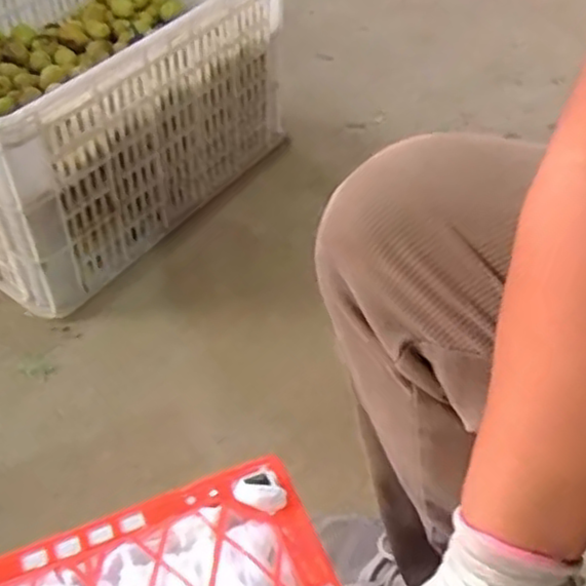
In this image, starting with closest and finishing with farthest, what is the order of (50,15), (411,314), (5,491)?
(411,314) < (5,491) < (50,15)

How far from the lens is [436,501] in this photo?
1.602 feet

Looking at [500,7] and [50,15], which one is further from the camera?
[500,7]

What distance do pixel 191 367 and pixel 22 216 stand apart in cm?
26.1

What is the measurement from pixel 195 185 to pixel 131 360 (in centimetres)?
30.6

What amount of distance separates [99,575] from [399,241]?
28.5 cm

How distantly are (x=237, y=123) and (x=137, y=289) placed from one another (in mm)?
302

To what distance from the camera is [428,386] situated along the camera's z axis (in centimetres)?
42.2

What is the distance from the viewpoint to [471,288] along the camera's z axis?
39.0 cm

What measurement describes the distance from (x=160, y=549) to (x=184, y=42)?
625mm

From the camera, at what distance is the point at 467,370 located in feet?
1.323

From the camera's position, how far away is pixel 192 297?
0.938 metres

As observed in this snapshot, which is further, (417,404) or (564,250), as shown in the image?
(417,404)

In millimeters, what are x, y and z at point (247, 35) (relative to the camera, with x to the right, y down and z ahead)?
(-63, -362, 992)

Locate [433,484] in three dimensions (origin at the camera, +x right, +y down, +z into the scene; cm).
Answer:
(8.6, 11.8, 47.0)

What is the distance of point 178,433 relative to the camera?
2.651 feet

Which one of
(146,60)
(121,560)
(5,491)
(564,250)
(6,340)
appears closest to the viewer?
(564,250)

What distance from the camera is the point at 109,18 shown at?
1112 mm

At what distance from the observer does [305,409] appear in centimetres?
87.2

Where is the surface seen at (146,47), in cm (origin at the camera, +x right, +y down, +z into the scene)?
(-17.3, -28.9, 82.5)

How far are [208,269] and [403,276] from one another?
1.986 feet

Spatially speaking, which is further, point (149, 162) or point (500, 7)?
point (500, 7)

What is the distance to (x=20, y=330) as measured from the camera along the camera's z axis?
0.929 meters
